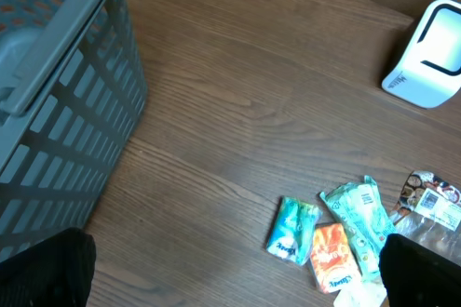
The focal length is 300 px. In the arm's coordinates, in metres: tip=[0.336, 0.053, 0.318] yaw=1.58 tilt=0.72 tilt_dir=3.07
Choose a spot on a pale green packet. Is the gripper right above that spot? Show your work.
Pale green packet: pixel (352, 201)
Going straight down, the gripper lands at: (217, 227)
Gap right in the image ≈ 0.179 m
Gap up in the image ≈ 0.034 m
Image right, in the arm's axes = (cos(yaw), sin(yaw)) = (cos(1.58), sin(1.58)) = (-0.009, 1.000)
Image up, in the arm's axes = (-sin(yaw), cos(yaw)) = (-1.000, -0.009)
Move = gap right * image right + gap up * image up = 0.179 * (-0.009, 1.000) + 0.034 * (-1.000, -0.009) = (-0.036, 0.179) m
Goal = tip + move = (0.336, 0.053) + (-0.036, 0.179) = (0.300, 0.232) m
Distance to move = sqrt((-0.036)^2 + 0.179^2) = 0.183 m
Lined up (within 0.02 m)? 0.183 >= 0.02, so no
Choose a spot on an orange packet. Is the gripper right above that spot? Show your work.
Orange packet: pixel (332, 257)
Going straight down, the gripper lands at: (217, 227)
Gap right in the image ≈ 0.145 m
Gap up in the image ≈ -0.035 m
Image right, in the arm's axes = (cos(yaw), sin(yaw)) = (cos(1.58), sin(1.58)) = (-0.009, 1.000)
Image up, in the arm's axes = (-sin(yaw), cos(yaw)) = (-1.000, -0.009)
Move = gap right * image right + gap up * image up = 0.145 * (-0.009, 1.000) + (-0.035) * (-1.000, -0.009) = (0.034, 0.145) m
Goal = tip + move = (0.336, 0.053) + (0.034, 0.145) = (0.370, 0.198) m
Distance to move = sqrt(0.034^2 + 0.145^2) = 0.149 m
Lined up (within 0.02 m)? 0.149 >= 0.02, so no
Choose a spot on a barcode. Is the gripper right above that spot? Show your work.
Barcode: pixel (429, 201)
Going straight down, the gripper lands at: (217, 227)
Gap right in the image ≈ 0.283 m
Gap up in the image ≈ 0.034 m
Image right, in the arm's axes = (cos(yaw), sin(yaw)) = (cos(1.58), sin(1.58)) = (-0.009, 1.000)
Image up, in the arm's axes = (-sin(yaw), cos(yaw)) = (-1.000, -0.009)
Move = gap right * image right + gap up * image up = 0.283 * (-0.009, 1.000) + 0.034 * (-1.000, -0.009) = (-0.037, 0.283) m
Goal = tip + move = (0.336, 0.053) + (-0.037, 0.283) = (0.299, 0.336) m
Distance to move = sqrt((-0.037)^2 + 0.283^2) = 0.285 m
Lined up (within 0.02 m)? 0.285 >= 0.02, so no
